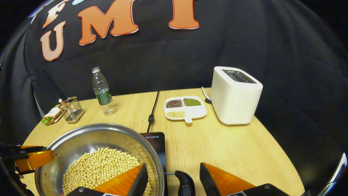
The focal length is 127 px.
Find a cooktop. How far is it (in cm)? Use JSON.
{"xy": [156, 142], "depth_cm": 29.3}
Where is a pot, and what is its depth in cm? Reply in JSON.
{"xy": [92, 142], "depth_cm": 22.7}
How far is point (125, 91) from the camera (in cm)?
71.6
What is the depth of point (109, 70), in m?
0.628
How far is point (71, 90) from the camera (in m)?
0.669
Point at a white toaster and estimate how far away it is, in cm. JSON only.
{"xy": [236, 94], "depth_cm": 29.5}
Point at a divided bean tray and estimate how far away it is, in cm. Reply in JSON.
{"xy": [185, 108], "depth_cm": 46.5}
